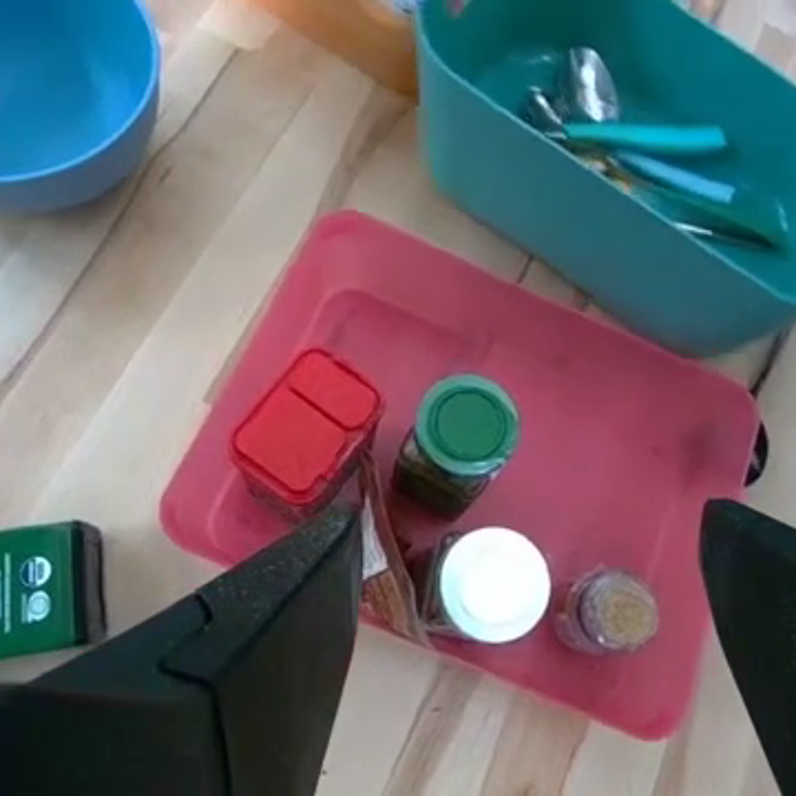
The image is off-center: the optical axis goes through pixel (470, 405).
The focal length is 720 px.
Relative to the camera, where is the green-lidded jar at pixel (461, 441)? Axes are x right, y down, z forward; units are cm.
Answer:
(-0.4, 1.5, 29.7)
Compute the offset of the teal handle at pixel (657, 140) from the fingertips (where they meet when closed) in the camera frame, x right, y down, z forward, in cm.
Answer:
(11.4, -19.4, 36.2)
